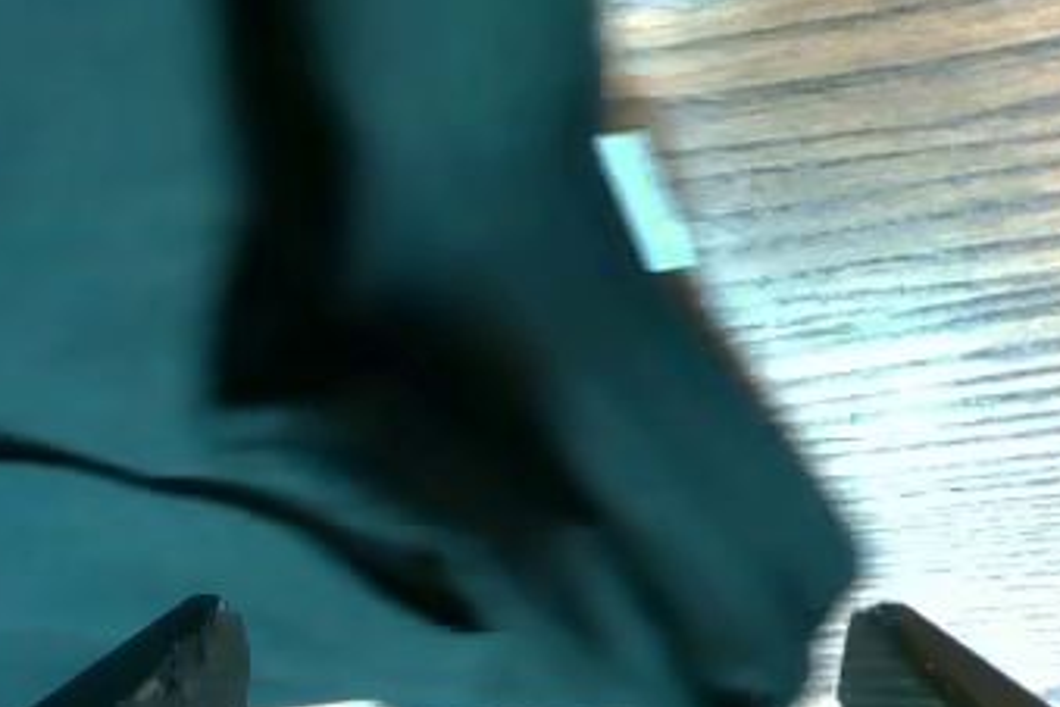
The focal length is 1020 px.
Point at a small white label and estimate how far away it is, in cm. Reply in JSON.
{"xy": [642, 201], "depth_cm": 17.1}
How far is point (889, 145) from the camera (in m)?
0.160
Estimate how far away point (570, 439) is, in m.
0.184
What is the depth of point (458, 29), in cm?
15.4
